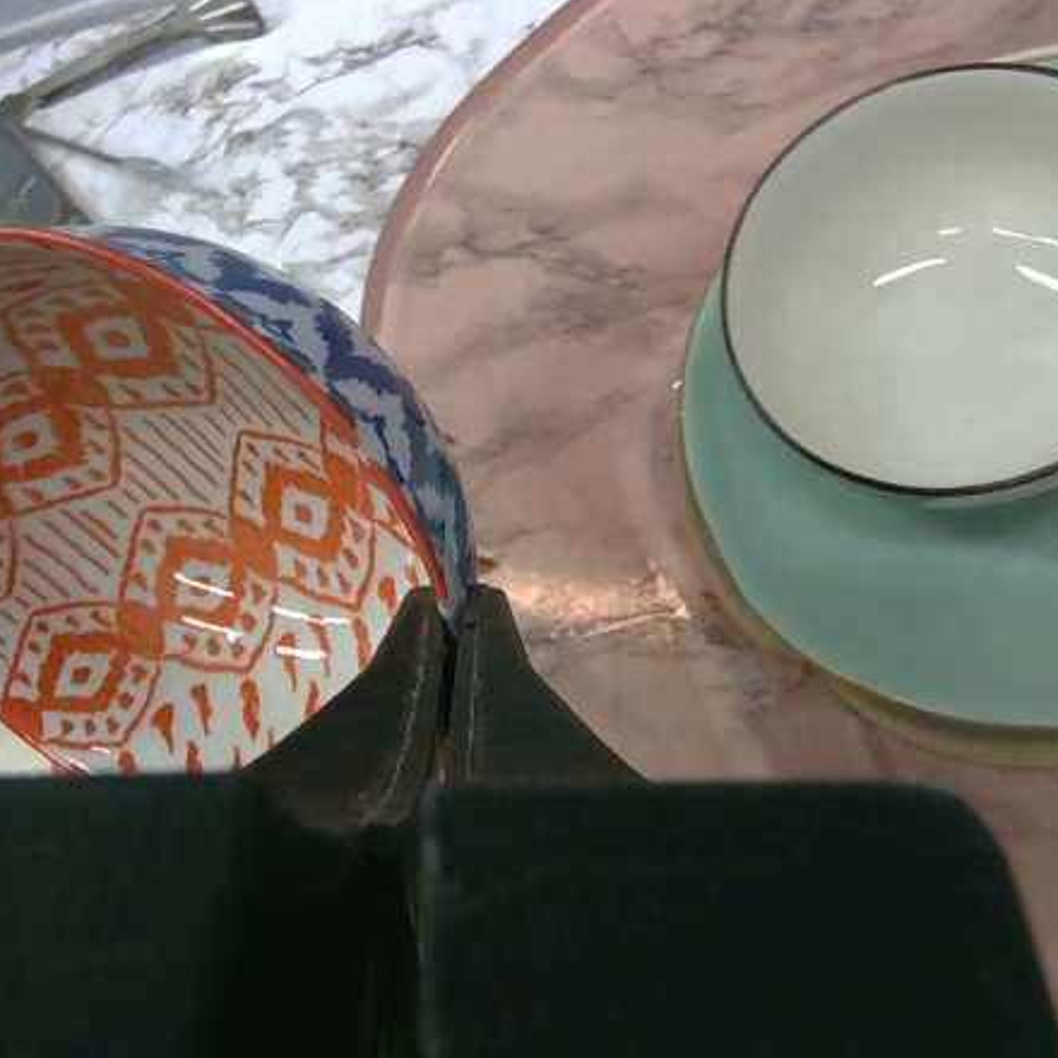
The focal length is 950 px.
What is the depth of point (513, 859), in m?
0.03
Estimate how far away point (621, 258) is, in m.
0.44
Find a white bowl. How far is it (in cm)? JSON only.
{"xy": [963, 265], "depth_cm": 23.9}
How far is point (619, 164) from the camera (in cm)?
45.1
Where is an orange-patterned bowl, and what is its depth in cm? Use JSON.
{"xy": [135, 508], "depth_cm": 18.9}
